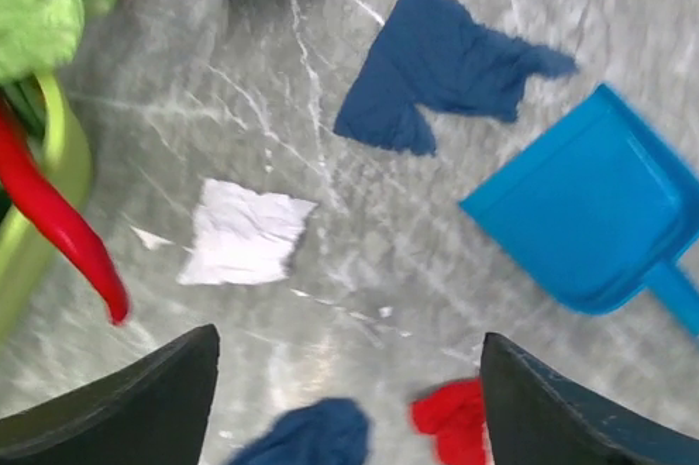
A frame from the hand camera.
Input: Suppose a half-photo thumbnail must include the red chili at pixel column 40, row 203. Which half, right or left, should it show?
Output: left
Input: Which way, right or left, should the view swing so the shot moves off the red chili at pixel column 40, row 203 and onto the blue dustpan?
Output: right
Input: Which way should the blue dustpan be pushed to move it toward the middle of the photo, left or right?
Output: left
